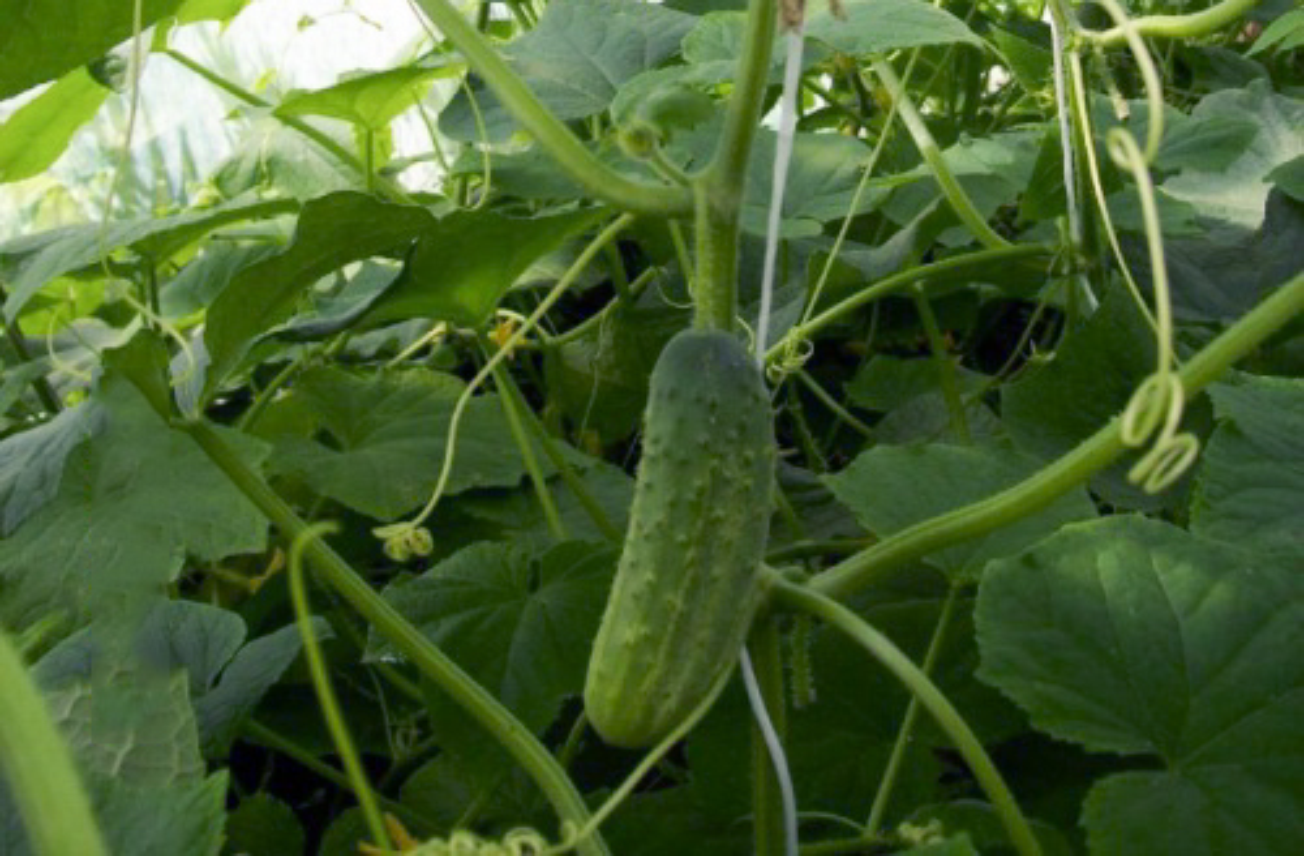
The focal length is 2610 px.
Width of the white string at [781, 178] please. Roughly is fine.
=> 3 mm
Width across the cucumber at [684, 544], please.
Options: 35 mm | 68 mm | 18 mm | 9 mm
=> 35 mm
how far away is the white string at [781, 178] from the camera in this shot
Options: 1563 mm | 459 mm | 1039 mm | 690 mm
=> 690 mm
Which one is farther, camera-wise: the large green leaf at [389, 439] or the curled tendril at [1164, 379]?
Options: the large green leaf | the curled tendril
=> the large green leaf
distance from camera to the cucumber at [684, 544]?
Options: 367 mm | 658 mm | 204 mm | 1180 mm
=> 658 mm
